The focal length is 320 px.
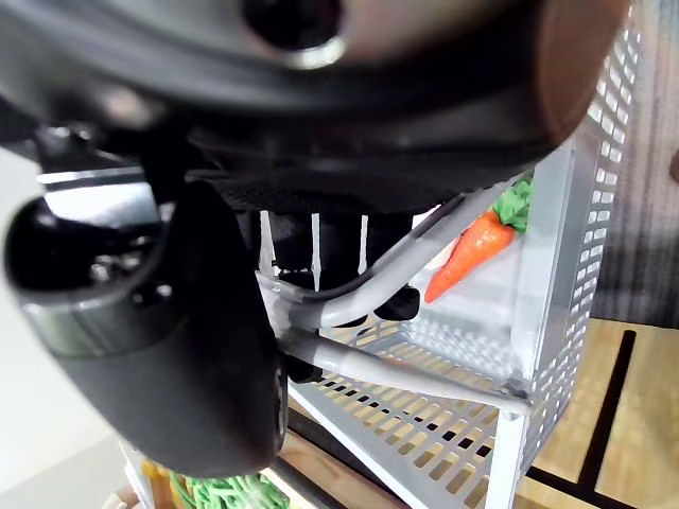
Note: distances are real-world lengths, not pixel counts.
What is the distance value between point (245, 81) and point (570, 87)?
50mm

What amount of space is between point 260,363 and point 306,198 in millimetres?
35

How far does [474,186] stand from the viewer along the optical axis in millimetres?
64

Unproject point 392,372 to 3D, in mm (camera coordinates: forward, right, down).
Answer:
(95, 14, 34)

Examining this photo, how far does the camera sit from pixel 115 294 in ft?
0.130

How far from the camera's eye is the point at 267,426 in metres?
0.067

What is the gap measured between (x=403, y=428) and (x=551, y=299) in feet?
0.598

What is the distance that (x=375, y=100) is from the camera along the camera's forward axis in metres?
0.046

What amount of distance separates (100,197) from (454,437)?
1.002 feet

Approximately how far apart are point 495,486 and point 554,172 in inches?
7.77

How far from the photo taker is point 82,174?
4.3cm

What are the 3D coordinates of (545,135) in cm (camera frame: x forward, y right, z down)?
(5.4, 3.4, -2.1)

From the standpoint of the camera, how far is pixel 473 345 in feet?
1.186

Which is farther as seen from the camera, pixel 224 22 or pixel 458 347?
pixel 458 347

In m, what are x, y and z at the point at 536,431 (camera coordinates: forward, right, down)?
(0.205, 0.123, 0.110)

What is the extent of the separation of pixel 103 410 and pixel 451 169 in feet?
0.229

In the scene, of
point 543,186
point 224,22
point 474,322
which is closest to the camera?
point 224,22

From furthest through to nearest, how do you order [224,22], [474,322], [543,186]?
1. [474,322]
2. [543,186]
3. [224,22]

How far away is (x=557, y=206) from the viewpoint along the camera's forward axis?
0.474 feet

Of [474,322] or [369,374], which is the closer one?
[369,374]

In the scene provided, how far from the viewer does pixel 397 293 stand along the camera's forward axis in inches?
5.07

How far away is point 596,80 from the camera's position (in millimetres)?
59
